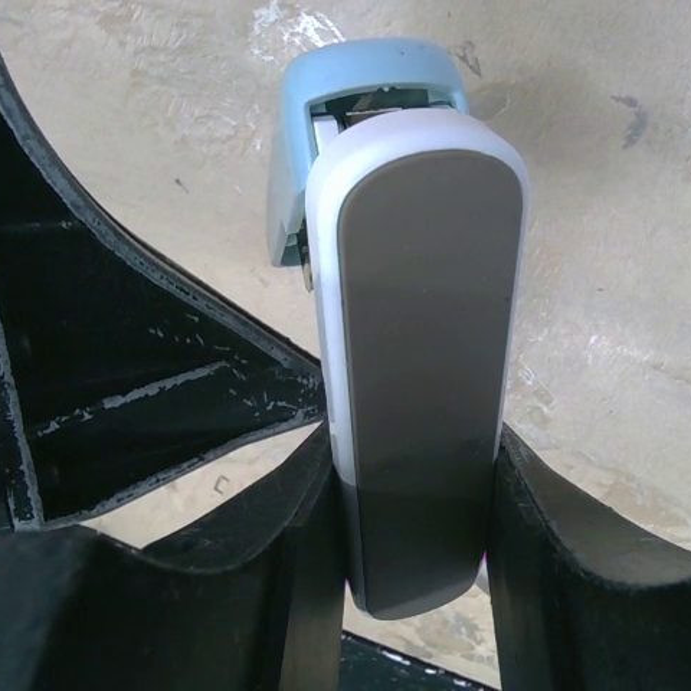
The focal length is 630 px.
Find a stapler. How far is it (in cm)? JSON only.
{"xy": [396, 183], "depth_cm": 7.8}
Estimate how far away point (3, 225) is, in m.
0.108
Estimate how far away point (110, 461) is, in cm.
13.5
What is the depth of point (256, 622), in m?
0.062
